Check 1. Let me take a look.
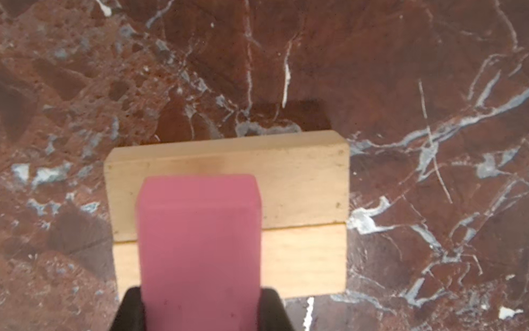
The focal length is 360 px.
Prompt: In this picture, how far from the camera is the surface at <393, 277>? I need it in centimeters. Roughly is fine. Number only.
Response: 15

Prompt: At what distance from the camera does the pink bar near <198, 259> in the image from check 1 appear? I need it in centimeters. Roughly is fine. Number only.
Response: 9

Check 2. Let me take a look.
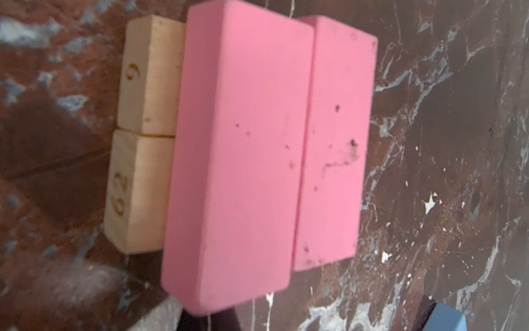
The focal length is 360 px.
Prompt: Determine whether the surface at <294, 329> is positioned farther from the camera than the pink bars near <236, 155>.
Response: Yep

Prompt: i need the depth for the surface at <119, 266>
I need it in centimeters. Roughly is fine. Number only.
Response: 9

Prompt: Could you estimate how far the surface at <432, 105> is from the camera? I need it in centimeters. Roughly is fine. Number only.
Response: 21

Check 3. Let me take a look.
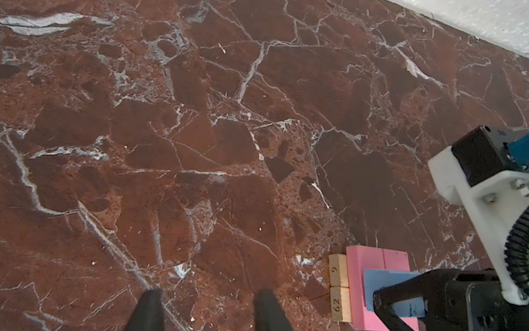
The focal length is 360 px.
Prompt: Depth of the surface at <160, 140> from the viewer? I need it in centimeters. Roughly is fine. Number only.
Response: 30

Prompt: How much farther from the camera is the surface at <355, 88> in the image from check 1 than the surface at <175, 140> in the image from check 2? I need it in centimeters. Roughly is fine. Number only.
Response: 4

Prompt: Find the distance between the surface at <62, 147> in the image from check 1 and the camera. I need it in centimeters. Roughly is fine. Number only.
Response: 11

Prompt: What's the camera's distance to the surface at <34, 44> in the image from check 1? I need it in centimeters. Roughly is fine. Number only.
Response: 10

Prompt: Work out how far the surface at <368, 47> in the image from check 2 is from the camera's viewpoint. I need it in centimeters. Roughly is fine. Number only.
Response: 10

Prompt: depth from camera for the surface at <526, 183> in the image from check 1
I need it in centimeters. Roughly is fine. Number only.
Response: 15

